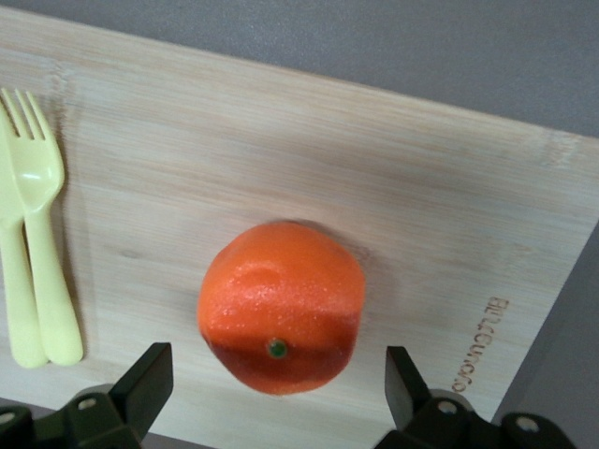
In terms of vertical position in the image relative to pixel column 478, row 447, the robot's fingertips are further up.
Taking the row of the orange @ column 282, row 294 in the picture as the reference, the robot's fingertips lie below it.
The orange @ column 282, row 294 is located 0.043 m from the end effector's fingertips.
